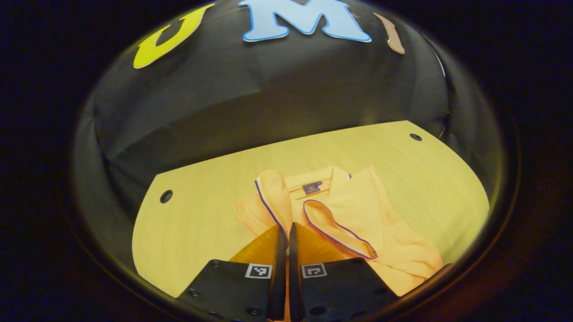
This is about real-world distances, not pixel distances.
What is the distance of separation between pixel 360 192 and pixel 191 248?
14.17 inches

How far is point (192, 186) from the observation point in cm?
35.0

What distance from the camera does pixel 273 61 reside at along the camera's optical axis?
30.0cm

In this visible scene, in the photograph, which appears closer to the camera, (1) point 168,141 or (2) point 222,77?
(2) point 222,77

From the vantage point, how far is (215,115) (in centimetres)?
36.4

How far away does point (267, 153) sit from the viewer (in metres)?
0.43

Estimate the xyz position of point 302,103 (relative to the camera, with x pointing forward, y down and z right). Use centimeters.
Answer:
(39.7, -21.0, 5.0)

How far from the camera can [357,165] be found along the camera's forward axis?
333 millimetres

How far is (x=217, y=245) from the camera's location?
8.00 inches

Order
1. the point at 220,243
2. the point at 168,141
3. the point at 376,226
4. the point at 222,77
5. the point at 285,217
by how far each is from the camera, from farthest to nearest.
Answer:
the point at 168,141 > the point at 222,77 > the point at 220,243 > the point at 376,226 > the point at 285,217

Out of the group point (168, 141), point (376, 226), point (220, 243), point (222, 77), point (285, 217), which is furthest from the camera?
point (168, 141)

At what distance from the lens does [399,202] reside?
218 millimetres

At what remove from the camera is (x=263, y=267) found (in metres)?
0.06

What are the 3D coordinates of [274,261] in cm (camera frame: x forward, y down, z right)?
(7.4, 7.3, -0.8)

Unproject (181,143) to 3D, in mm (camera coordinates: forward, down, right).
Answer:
(386, -79, -352)

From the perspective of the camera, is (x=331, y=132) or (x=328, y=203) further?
(x=331, y=132)

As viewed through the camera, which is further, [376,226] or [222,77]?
[222,77]

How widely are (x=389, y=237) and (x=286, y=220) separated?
182 millimetres

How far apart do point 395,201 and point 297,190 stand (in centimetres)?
21.4

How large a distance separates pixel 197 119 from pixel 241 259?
433 mm

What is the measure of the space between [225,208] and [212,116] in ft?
0.97

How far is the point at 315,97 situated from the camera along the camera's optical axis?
39.0cm

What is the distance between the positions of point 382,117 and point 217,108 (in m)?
0.63
